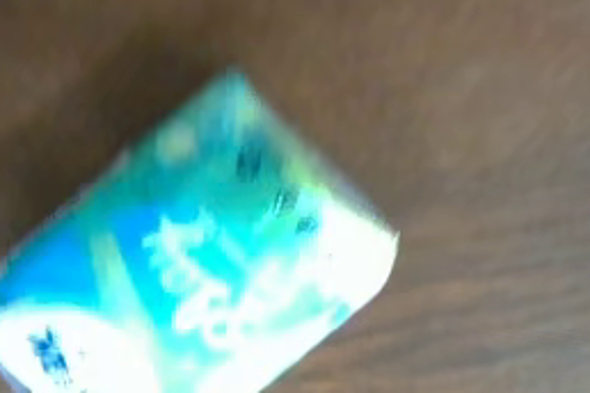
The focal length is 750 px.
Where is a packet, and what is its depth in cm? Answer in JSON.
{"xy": [216, 254], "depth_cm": 14.3}
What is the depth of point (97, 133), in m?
0.169
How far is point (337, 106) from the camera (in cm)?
16.8
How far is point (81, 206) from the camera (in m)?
0.147
